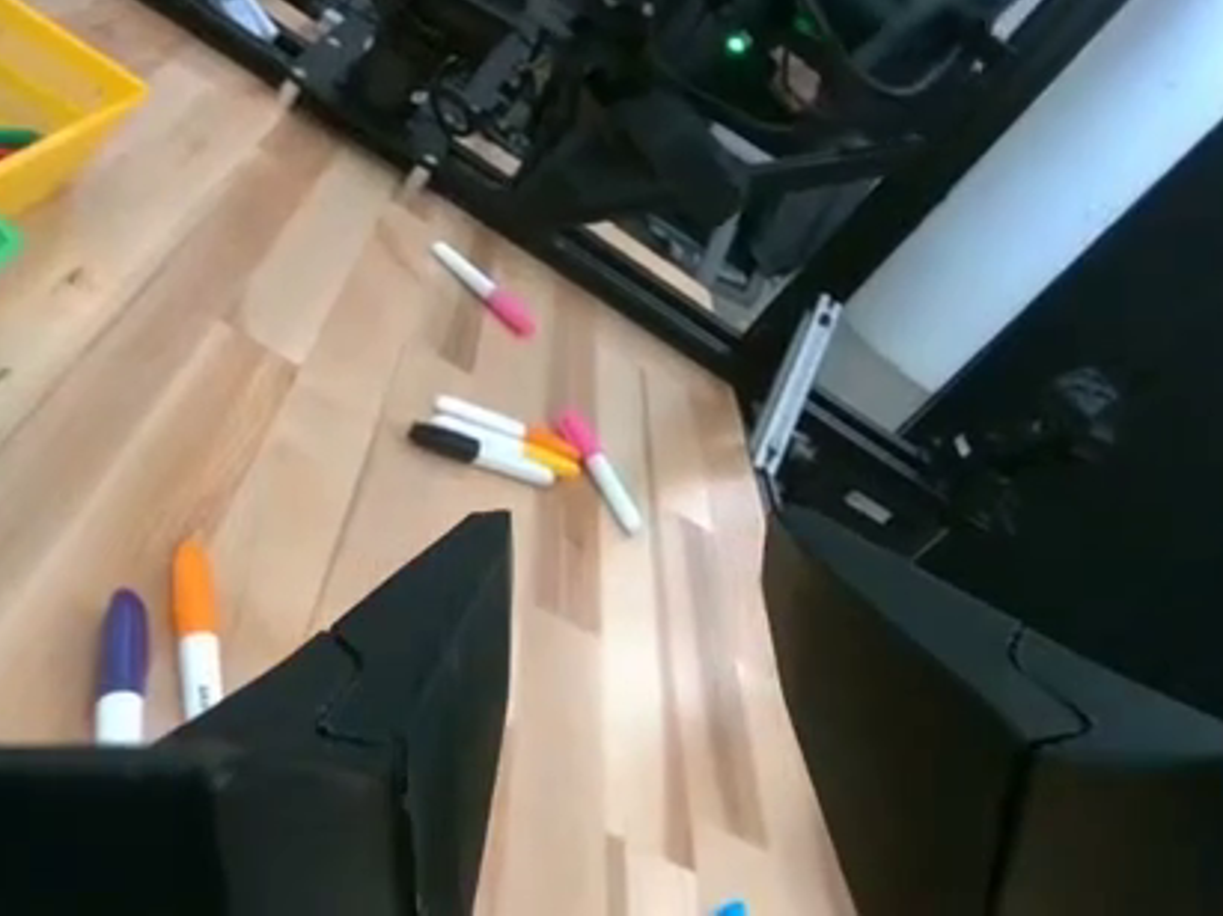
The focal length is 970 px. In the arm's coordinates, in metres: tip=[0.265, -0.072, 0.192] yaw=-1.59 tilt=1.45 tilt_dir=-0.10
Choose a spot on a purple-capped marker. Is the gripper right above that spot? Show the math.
Purple-capped marker: pixel (126, 620)
Where the gripper would land: below the picture
Error right in the picture ≈ -0.047 m
Error up in the picture ≈ 0.137 m
Picture right, in the arm's axes = (cos(yaw), sin(yaw)) = (cos(-1.59), sin(-1.59)) = (-0.019, -1.000)
Picture up, in the arm's axes = (-sin(yaw), cos(yaw)) = (1.000, -0.019)
Move = error right × picture right + error up × picture up = -0.047 × (-0.019, -1.000) + 0.137 × (1.000, -0.019) = (0.138, 0.044) m
New position = tip + move = (0.265, -0.072) + (0.138, 0.044) = (0.403, -0.028) m
Length of the move = √(0.138² + 0.044²) = 0.145 m
Lined up (within 0.02 m)? 0.145 ≥ 0.02, so no
